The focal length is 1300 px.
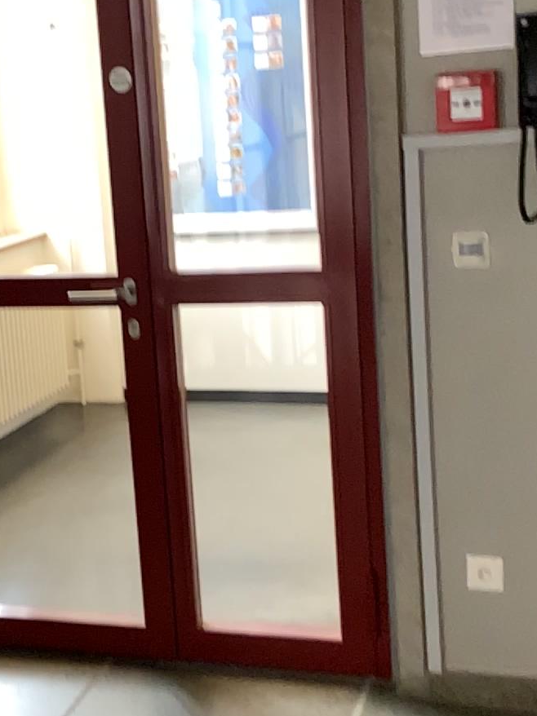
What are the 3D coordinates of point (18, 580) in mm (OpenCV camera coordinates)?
(-812, 723, 4196)

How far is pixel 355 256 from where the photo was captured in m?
3.18

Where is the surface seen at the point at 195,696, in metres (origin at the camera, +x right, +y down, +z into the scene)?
(-0.19, 0.89, 3.43)

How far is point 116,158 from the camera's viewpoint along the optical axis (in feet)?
11.0

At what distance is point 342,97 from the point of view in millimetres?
3080

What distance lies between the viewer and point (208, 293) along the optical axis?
343 centimetres

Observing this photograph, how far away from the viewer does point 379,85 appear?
306 centimetres

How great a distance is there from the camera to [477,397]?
10.6 ft

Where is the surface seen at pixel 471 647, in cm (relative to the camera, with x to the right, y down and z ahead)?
(51, 73, 337)

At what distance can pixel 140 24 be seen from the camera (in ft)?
10.8

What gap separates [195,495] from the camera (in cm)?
488

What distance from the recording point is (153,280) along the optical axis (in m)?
3.37
